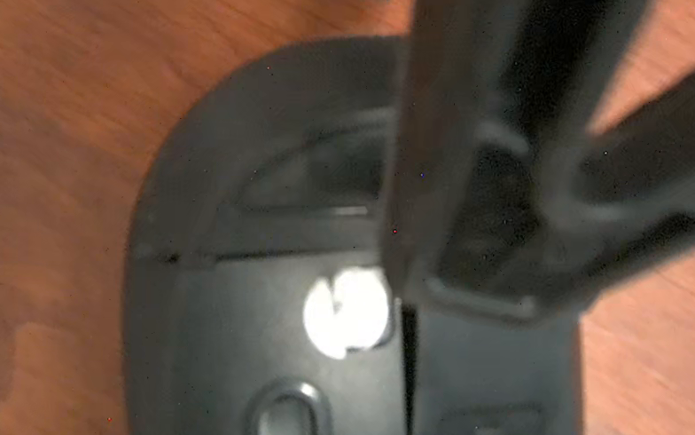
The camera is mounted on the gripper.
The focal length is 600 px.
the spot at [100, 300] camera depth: 10.5 cm
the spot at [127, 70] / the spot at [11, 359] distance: 4.9 cm
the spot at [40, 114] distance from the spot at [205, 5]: 3.4 cm
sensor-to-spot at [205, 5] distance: 11.1 cm
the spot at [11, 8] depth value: 10.8 cm
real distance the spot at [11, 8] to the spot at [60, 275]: 4.6 cm
